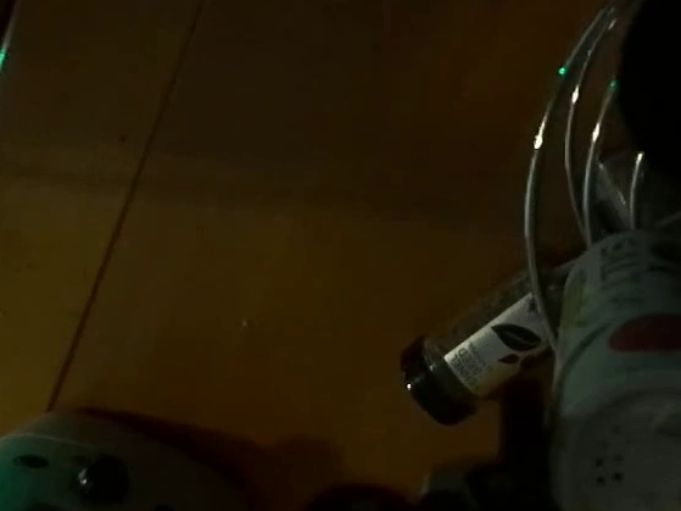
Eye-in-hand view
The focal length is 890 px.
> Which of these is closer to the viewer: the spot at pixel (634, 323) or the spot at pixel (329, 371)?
the spot at pixel (634, 323)
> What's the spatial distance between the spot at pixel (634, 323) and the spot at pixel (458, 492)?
57 millimetres
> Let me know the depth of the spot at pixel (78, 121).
473 millimetres
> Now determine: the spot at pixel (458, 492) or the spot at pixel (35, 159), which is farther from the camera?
the spot at pixel (35, 159)
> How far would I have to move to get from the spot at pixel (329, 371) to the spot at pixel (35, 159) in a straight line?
180 millimetres
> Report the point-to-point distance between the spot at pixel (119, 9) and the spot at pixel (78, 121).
60 millimetres
